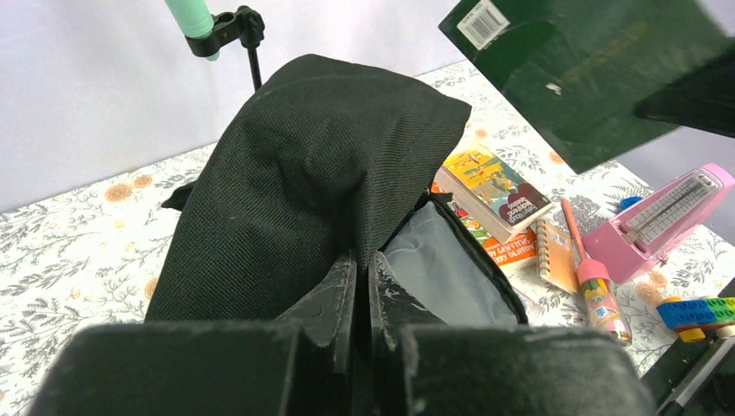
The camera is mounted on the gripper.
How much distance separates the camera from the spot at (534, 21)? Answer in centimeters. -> 31.7 cm
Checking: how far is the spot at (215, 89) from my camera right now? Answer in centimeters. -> 61.5 cm
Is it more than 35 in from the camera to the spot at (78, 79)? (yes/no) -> no
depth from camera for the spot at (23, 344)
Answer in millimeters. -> 457 mm
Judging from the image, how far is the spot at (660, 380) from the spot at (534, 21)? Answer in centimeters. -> 51.8 cm
